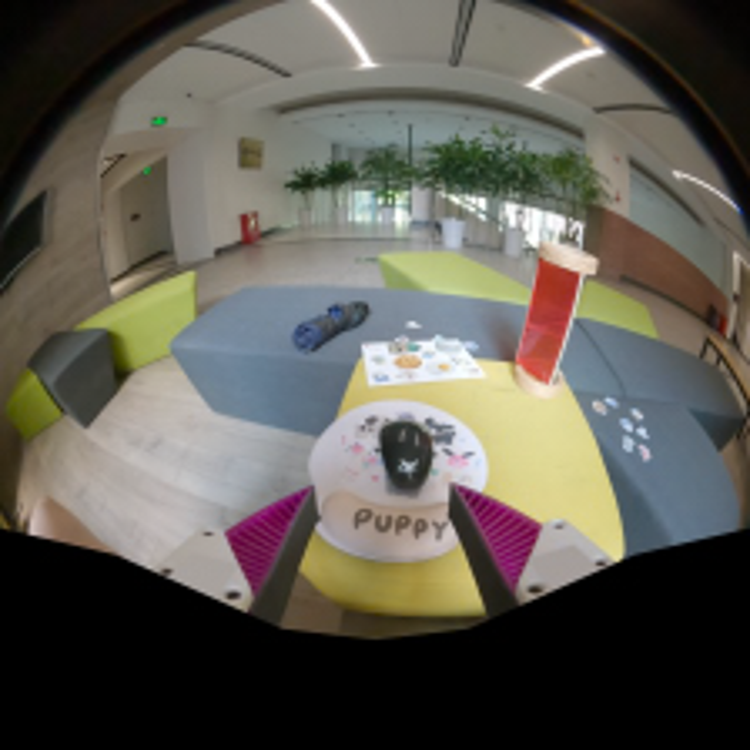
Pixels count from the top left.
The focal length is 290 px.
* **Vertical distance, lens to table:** 30.1 cm
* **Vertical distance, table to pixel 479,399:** 0.0 cm
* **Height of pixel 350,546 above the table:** 1.8 cm
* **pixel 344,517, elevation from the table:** 2.1 cm
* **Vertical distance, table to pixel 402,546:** 2.4 cm
